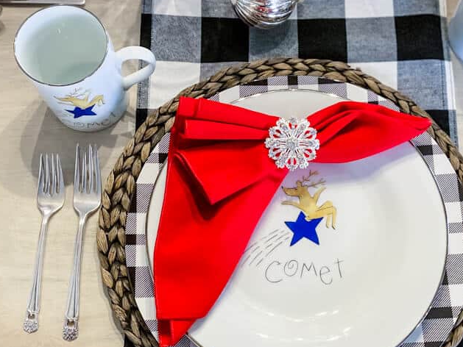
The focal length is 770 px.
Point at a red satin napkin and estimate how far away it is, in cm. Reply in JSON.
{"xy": [239, 192], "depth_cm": 71.4}
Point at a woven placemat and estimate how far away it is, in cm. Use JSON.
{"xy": [124, 287], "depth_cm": 72.0}
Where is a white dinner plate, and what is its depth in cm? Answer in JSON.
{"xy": [327, 263], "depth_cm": 72.1}
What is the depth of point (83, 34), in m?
0.744
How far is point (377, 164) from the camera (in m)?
0.736
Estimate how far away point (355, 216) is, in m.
0.733
